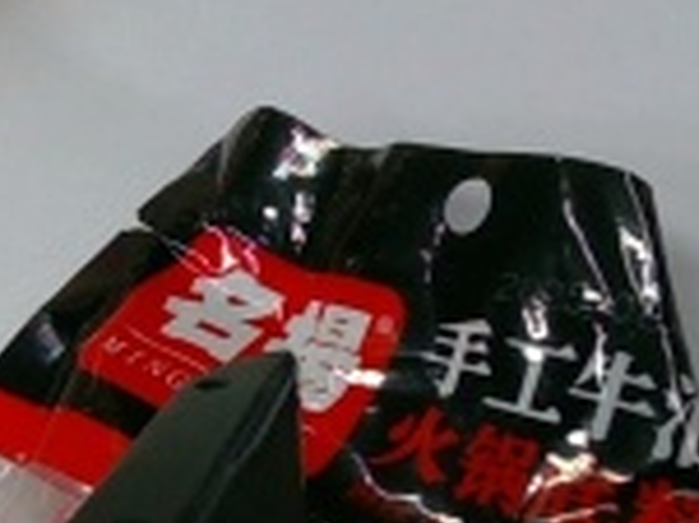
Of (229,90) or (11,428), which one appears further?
(229,90)

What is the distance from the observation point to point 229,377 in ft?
0.30

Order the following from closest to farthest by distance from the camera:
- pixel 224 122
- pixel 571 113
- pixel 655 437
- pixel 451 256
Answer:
1. pixel 655 437
2. pixel 451 256
3. pixel 571 113
4. pixel 224 122

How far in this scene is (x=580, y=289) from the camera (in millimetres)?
122

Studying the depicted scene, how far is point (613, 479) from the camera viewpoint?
11.0 centimetres

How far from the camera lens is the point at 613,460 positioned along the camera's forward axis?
0.364ft

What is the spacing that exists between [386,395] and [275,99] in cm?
8.0

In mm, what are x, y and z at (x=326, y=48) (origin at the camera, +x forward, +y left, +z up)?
(196, 3, 40)

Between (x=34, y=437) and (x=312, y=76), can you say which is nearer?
(x=34, y=437)

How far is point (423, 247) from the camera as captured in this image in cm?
13.8

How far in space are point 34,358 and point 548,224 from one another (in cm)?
7.5

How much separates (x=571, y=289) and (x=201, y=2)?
123 millimetres

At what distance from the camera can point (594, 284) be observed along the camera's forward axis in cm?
12.1

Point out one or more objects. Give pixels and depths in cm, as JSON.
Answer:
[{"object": "glossy black-and-red plastic sauce packet", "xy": [455, 488], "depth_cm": 11.7}]

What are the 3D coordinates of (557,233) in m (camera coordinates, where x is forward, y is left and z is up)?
(0.126, -0.027, 0.004)

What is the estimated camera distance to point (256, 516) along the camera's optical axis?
79 mm

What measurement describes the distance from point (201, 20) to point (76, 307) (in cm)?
8.0

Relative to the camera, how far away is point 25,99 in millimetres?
215
